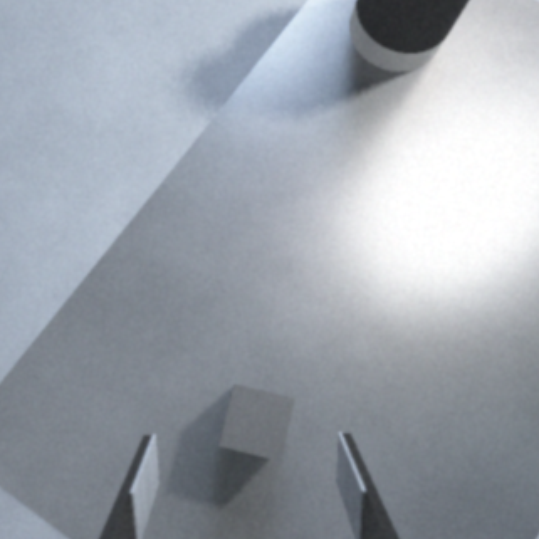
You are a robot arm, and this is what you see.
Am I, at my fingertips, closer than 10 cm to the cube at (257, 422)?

Yep.

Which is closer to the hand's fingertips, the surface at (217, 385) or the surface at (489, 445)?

The surface at (217, 385).

